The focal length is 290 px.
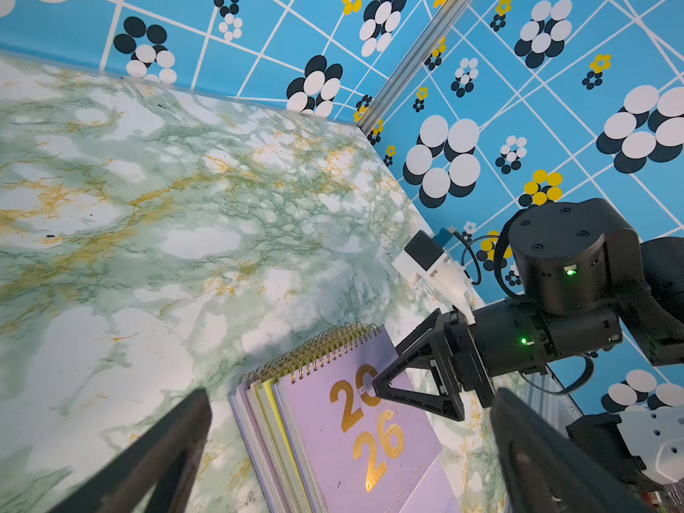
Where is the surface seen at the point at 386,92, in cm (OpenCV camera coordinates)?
(12.8, -44.5, 80.7)

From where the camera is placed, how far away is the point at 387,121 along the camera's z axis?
2.784 feet

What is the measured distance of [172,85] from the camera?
1.501 feet

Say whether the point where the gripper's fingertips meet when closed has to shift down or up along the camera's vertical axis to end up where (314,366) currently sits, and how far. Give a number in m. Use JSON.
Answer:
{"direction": "down", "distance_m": 0.047}

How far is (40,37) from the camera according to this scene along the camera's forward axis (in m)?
0.33

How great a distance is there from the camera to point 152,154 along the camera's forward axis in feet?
1.12

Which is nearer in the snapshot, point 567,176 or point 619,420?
point 619,420

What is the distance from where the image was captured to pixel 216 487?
0.23 m

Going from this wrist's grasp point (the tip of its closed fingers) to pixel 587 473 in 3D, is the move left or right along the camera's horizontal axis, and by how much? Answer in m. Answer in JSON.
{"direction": "right", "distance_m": 0.052}

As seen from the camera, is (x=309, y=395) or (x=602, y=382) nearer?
(x=309, y=395)

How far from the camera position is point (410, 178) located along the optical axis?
84.2 cm

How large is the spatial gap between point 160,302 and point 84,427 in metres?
0.10

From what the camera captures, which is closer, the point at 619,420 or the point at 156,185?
the point at 156,185

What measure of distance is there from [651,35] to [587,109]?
0.14 m

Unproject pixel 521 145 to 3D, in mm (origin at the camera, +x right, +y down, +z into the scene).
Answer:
(419, -245, 654)

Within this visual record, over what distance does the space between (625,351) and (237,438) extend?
80.6cm

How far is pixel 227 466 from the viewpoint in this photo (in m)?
0.24

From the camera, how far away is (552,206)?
222 millimetres

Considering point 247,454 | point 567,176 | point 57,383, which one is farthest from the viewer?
point 567,176

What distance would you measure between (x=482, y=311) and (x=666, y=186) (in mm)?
573

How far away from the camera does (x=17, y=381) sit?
194 mm

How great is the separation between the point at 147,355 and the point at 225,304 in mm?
79

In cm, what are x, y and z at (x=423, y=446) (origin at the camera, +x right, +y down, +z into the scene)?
(8.5, 18.3, 30.7)

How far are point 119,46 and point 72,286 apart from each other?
1.088 ft

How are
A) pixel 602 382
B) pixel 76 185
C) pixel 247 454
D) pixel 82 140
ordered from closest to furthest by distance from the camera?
pixel 247 454 → pixel 76 185 → pixel 82 140 → pixel 602 382

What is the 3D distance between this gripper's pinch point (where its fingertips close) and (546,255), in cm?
17.5

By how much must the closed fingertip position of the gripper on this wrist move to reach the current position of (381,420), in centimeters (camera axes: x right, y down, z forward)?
(3.7, 10.3, 18.9)
